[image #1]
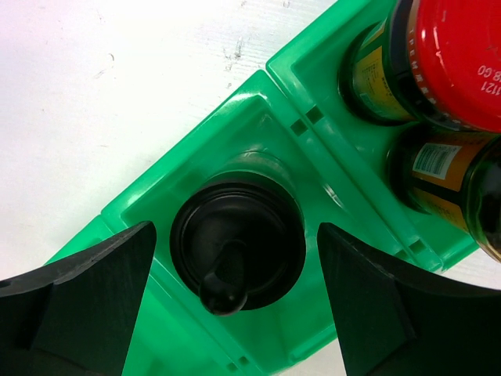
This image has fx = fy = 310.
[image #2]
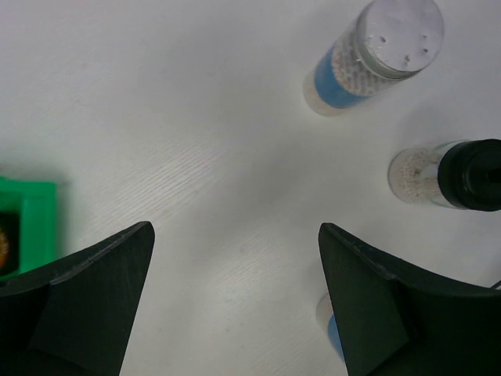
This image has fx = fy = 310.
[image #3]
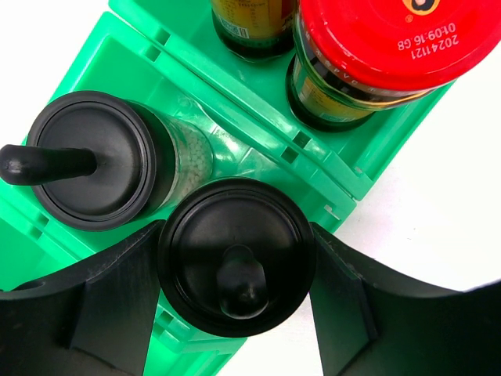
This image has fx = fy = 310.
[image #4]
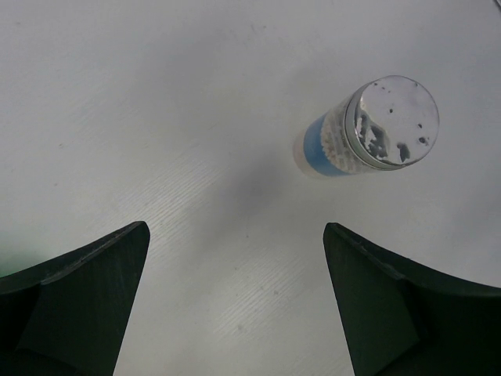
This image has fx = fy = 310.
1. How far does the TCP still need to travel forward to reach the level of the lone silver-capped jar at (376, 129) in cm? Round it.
6 centimetres.
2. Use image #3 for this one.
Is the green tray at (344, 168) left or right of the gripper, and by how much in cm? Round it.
6 centimetres right.
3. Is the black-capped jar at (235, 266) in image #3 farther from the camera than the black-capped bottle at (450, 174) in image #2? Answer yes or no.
No.
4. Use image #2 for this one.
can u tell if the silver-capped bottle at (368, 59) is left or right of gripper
Right.
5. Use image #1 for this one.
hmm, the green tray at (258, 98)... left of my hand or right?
Right.
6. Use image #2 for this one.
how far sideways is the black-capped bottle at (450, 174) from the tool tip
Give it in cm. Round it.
18 centimetres right.
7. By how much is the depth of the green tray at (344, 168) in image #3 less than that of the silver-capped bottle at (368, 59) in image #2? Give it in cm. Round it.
4 centimetres.
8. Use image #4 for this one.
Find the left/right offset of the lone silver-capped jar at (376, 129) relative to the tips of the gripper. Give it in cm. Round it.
8 centimetres right.
